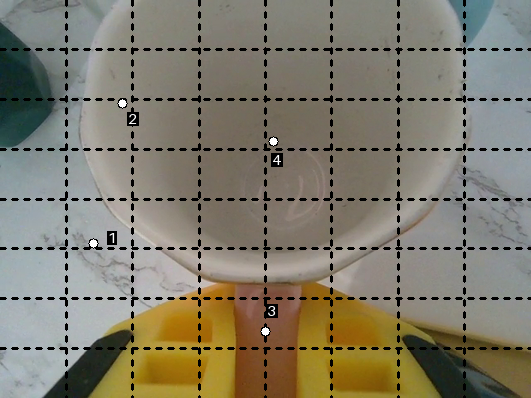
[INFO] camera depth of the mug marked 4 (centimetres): 14
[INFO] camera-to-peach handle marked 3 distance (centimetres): 7
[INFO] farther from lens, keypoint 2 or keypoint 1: keypoint 1
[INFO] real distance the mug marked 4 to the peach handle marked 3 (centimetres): 8
